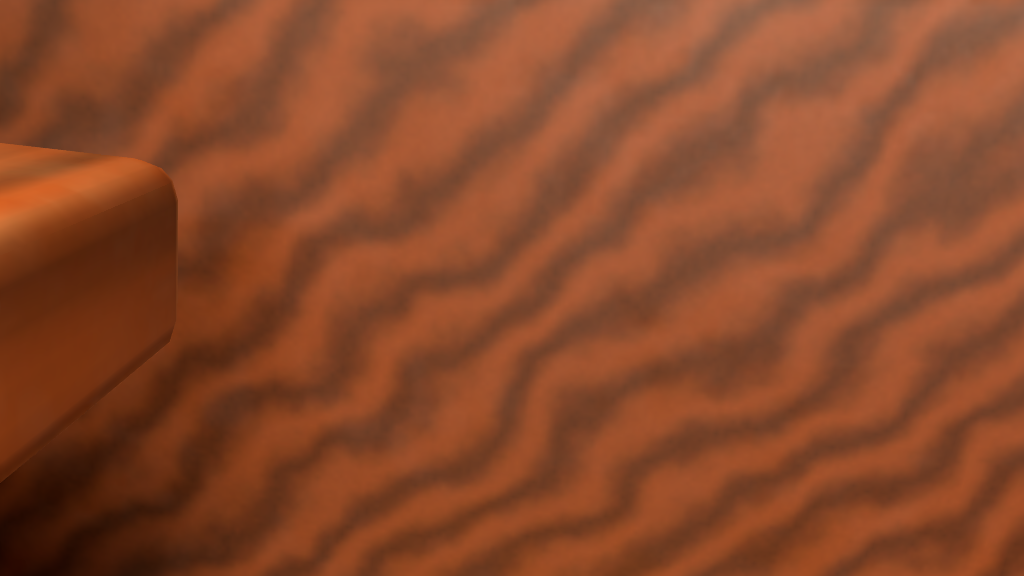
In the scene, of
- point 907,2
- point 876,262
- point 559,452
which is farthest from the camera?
point 559,452

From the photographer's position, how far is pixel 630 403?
0.428 metres

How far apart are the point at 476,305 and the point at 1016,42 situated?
248mm

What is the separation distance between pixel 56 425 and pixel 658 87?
267 millimetres

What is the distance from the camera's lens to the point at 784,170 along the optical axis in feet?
1.296

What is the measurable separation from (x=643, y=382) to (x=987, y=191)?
0.167 metres

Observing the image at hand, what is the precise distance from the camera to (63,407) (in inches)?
8.39

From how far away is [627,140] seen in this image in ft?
1.295

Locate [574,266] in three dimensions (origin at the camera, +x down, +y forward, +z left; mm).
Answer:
(-10, 411, -28)

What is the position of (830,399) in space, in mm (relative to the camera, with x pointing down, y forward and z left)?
(51, 423, -145)

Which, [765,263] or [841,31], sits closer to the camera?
[841,31]

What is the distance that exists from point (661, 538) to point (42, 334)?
321 millimetres

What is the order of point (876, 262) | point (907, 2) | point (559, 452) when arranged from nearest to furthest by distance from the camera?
point (907, 2) < point (876, 262) < point (559, 452)

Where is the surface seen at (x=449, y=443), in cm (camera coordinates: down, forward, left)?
(7.3, 43.8, 2.9)

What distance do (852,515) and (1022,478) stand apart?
78 mm

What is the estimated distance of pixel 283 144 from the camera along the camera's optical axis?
40.2cm

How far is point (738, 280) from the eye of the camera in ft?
1.343

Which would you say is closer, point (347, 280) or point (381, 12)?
point (381, 12)

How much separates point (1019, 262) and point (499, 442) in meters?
0.243

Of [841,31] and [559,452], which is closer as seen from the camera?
[841,31]

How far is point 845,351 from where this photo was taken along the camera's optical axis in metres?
0.416

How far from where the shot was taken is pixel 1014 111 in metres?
0.384

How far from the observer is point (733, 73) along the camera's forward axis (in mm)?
385
